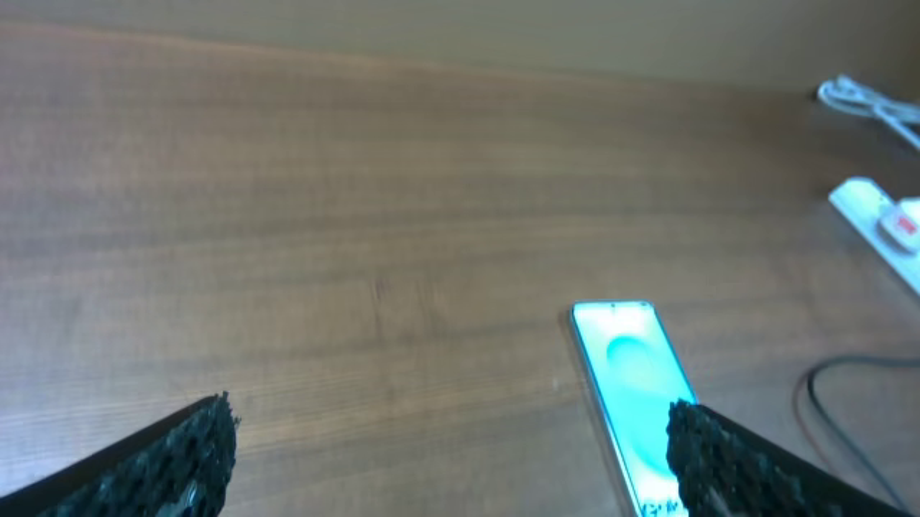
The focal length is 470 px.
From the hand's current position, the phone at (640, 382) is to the right.
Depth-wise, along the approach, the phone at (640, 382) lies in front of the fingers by 16.6 cm.
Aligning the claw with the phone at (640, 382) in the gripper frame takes 11.7 cm right and 13.3 cm down.
